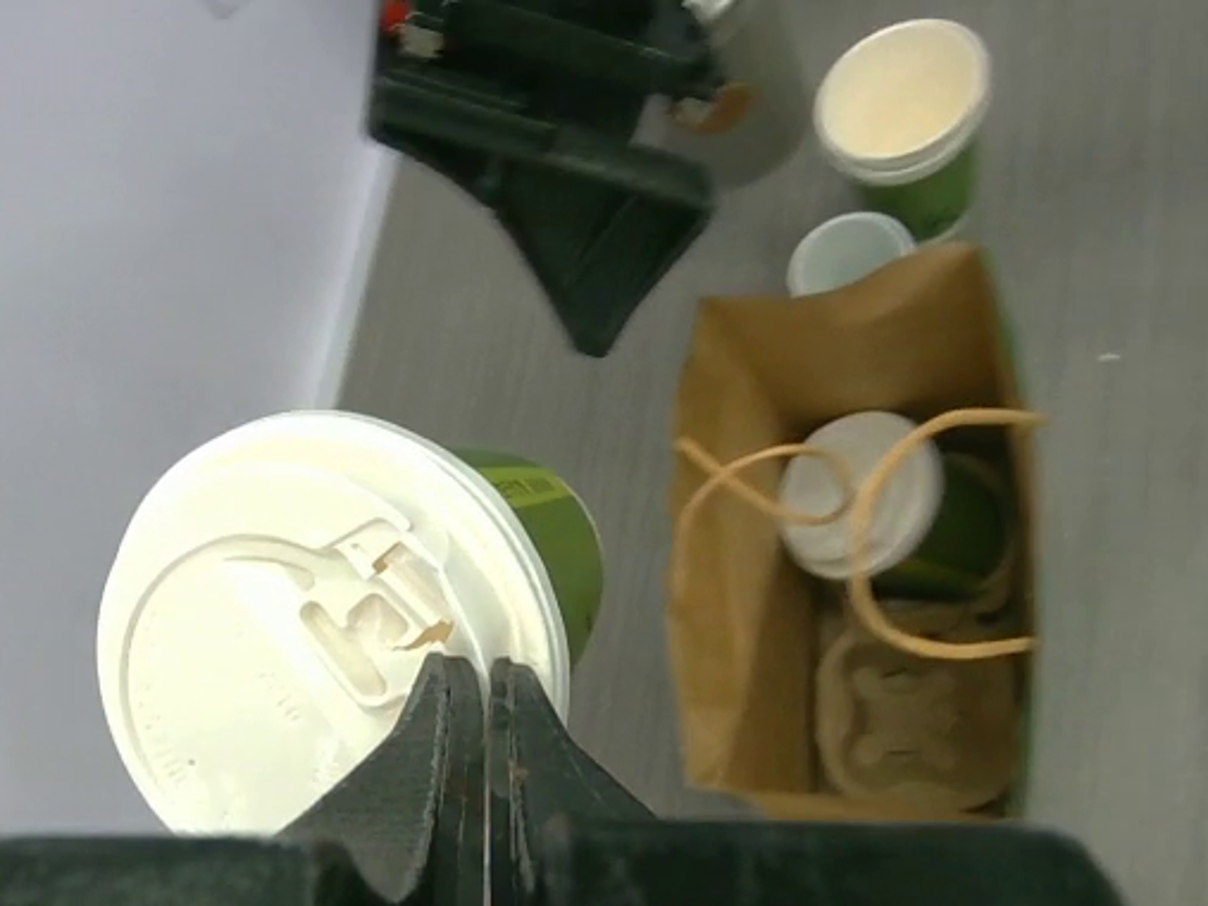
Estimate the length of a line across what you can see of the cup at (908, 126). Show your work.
Physical span: about 9.0 cm
Edges: (816, 110), (975, 138)
Span in pixels = sqrt((975 - 816)^2 + (138 - 110)^2) = 161 px
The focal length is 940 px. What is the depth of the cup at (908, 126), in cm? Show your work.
Depth = focal length * physical span / span in pixels = 940 * 9.0 / 161 = 52.5 cm
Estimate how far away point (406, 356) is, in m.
0.84
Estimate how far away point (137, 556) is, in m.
0.16
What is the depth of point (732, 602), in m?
0.41
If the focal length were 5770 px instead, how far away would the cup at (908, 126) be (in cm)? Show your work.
Depth = focal length * physical span / span in pixels = 5770 * 9.0 / 161 = 322.5 cm
